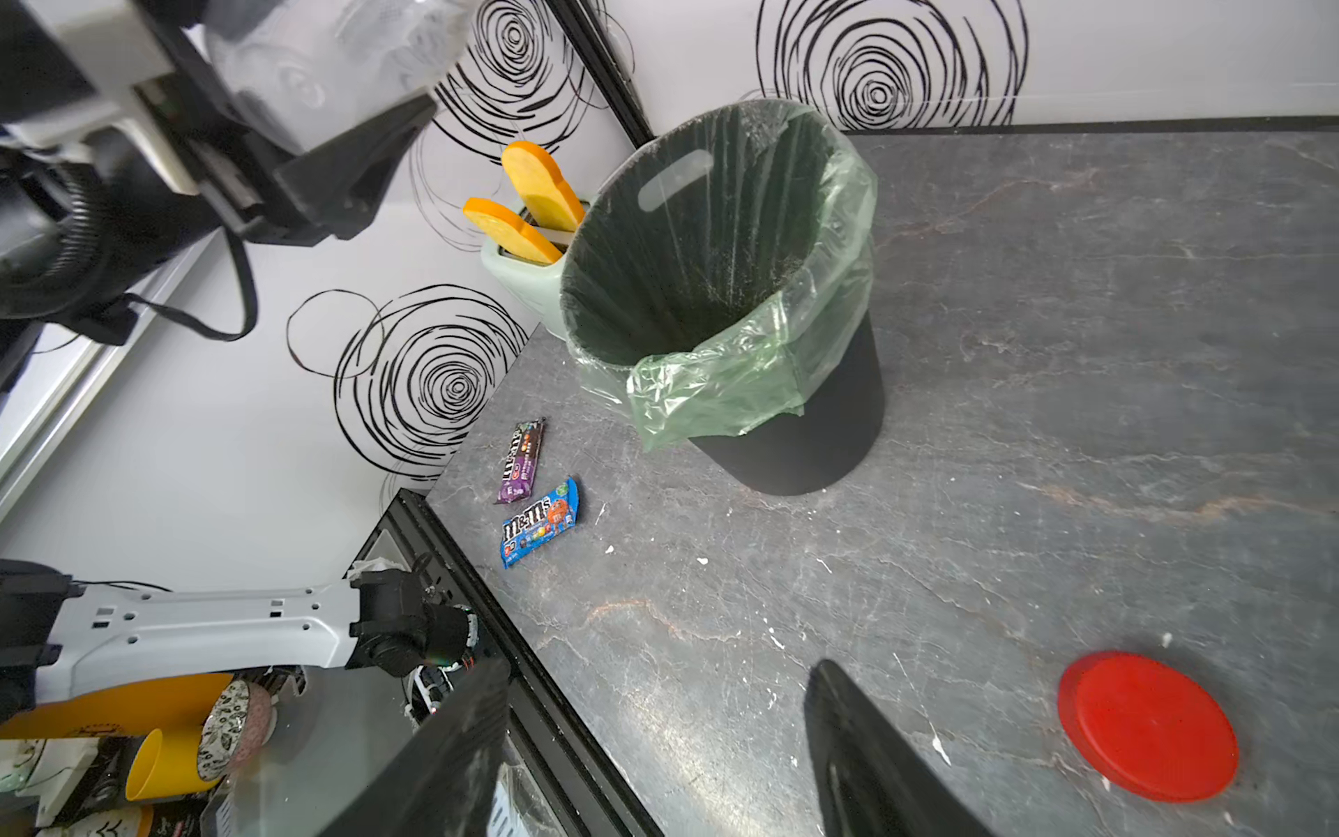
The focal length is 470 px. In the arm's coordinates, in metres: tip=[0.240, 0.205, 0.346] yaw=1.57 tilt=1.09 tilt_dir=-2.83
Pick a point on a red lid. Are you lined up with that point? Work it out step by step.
Red lid: pixel (1146, 725)
Going straight down, the gripper lands at: (888, 712)
Gap right in the picture: about 0.135 m
Gap up in the picture: about -0.006 m
Picture right, in the arm's axes = (cos(yaw), sin(yaw)) = (cos(1.57), sin(1.57)) = (0.001, 1.000)
Picture up, in the arm's axes = (-sin(yaw), cos(yaw)) = (-1.000, 0.001)
Move = gap right * picture right + gap up * picture up = 0.135 * (0.001, 1.000) + (-0.006) * (-1.000, 0.001) = (0.006, 0.135) m
Goal = tip + move = (0.240, 0.205) + (0.006, 0.135) = (0.246, 0.340) m
Length of the move = sqrt(0.006^2 + 0.135^2) = 0.135 m
Lined up (within 0.02 m)? 0.135 >= 0.02, so no
